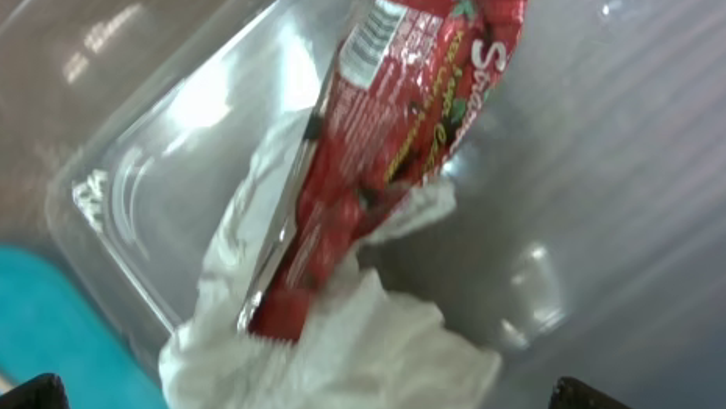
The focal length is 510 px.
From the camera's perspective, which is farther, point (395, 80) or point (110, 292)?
point (110, 292)

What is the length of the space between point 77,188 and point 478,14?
160 mm

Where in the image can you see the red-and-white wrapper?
[395, 111]

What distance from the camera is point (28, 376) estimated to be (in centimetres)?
20.3

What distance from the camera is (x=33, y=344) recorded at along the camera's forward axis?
202 mm

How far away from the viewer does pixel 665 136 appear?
0.19 m

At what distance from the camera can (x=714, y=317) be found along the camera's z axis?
196 mm

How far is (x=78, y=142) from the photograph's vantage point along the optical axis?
0.20 metres

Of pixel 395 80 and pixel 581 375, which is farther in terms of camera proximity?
pixel 581 375

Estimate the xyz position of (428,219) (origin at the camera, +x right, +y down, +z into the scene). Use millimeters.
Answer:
(21, 5, 174)

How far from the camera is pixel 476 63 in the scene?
0.16 m

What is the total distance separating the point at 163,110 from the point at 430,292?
0.13 m

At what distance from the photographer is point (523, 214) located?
0.20 meters

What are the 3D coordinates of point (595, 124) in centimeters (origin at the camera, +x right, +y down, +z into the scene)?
(8.2, -2.9, 19.2)

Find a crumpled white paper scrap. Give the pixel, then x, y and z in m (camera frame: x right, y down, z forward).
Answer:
[325,369], at (-0.012, 0.053, 0.161)

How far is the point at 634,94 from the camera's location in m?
0.19

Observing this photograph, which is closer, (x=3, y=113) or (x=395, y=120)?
(x=395, y=120)

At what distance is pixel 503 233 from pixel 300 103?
0.297 feet

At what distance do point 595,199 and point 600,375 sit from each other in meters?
0.07
